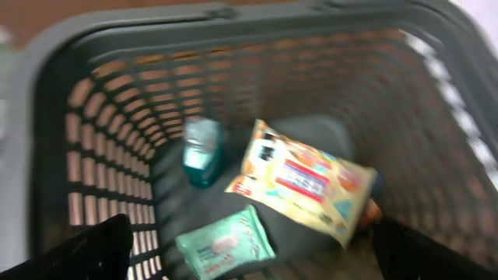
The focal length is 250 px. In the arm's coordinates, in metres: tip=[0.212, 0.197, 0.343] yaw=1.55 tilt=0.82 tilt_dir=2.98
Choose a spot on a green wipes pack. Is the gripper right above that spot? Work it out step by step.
Green wipes pack: at (222, 245)
Going straight down, the gripper lands at: (217, 233)
Error right in the image ≈ 0.007 m
Error up in the image ≈ -0.017 m
Image right, in the arm's axes = (cos(yaw), sin(yaw)) = (cos(1.55), sin(1.55)) = (0.021, 1.000)
Image up, in the arm's axes = (-sin(yaw), cos(yaw)) = (-1.000, 0.021)
Move = error right * image right + error up * image up = 0.007 * (0.021, 1.000) + (-0.017) * (-1.000, 0.021) = (0.017, 0.007) m
Goal = tip + move = (0.212, 0.197) + (0.017, 0.007) = (0.229, 0.204) m
Distance to move = sqrt(0.017^2 + 0.007^2) = 0.018 m
Lined up (within 0.02 m)? 0.018 < 0.02, so yes
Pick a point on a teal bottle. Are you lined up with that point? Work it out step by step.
Teal bottle: at (204, 152)
Going straight down, the gripper lands at: (217, 233)
Error right in the image ≈ -0.024 m
Error up in the image ≈ 0.087 m
Image right, in the arm's axes = (cos(yaw), sin(yaw)) = (cos(1.55), sin(1.55)) = (0.021, 1.000)
Image up, in the arm's axes = (-sin(yaw), cos(yaw)) = (-1.000, 0.021)
Move = error right * image right + error up * image up = -0.024 * (0.021, 1.000) + 0.087 * (-1.000, 0.021) = (-0.088, -0.022) m
Goal = tip + move = (0.212, 0.197) + (-0.088, -0.022) = (0.124, 0.175) m
Distance to move = sqrt((-0.088)^2 + (-0.022)^2) = 0.091 m
Lined up (within 0.02 m)? 0.091 >= 0.02, so no
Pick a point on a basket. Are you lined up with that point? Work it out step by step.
Basket: at (85, 117)
Going straight down, the gripper lands at: (217, 233)
Error right in the image ≈ -0.137 m
Error up in the image ≈ 0.102 m
Image right, in the arm's axes = (cos(yaw), sin(yaw)) = (cos(1.55), sin(1.55)) = (0.021, 1.000)
Image up, in the arm's axes = (-sin(yaw), cos(yaw)) = (-1.000, 0.021)
Move = error right * image right + error up * image up = -0.137 * (0.021, 1.000) + 0.102 * (-1.000, 0.021) = (-0.105, -0.135) m
Goal = tip + move = (0.212, 0.197) + (-0.105, -0.135) = (0.107, 0.062) m
Distance to move = sqrt((-0.105)^2 + (-0.135)^2) = 0.171 m
Lined up (within 0.02 m)? 0.171 >= 0.02, so no
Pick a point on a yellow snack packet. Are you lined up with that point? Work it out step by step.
Yellow snack packet: at (303, 187)
Going straight down, the gripper lands at: (217, 233)
Error right in the image ≈ 0.129 m
Error up in the image ≈ 0.070 m
Image right, in the arm's axes = (cos(yaw), sin(yaw)) = (cos(1.55), sin(1.55)) = (0.021, 1.000)
Image up, in the arm's axes = (-sin(yaw), cos(yaw)) = (-1.000, 0.021)
Move = error right * image right + error up * image up = 0.129 * (0.021, 1.000) + 0.070 * (-1.000, 0.021) = (-0.067, 0.130) m
Goal = tip + move = (0.212, 0.197) + (-0.067, 0.130) = (0.145, 0.327) m
Distance to move = sqrt((-0.067)^2 + 0.130^2) = 0.146 m
Lined up (within 0.02 m)? 0.146 >= 0.02, so no
